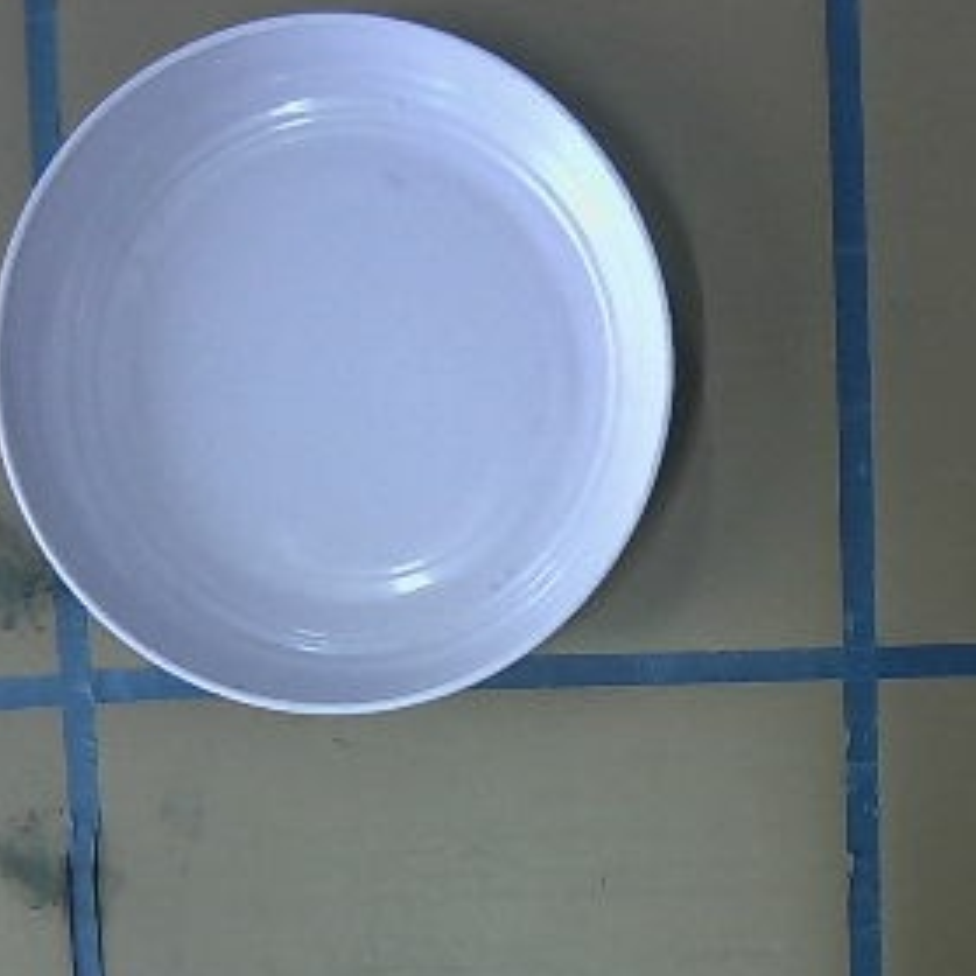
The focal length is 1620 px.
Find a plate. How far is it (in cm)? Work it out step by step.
Location: (334, 330)
Edge pixels: (330, 15), (330, 711)
Size in the image = 711 - 15 = 696 px
Actual size: about 19.8 cm
Distance = focal length * actual size / size in the image = 1620 * 19.8 / 696 = 46.1 cm
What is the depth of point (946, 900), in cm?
48.6
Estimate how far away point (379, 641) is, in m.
0.484
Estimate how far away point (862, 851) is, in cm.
48.7
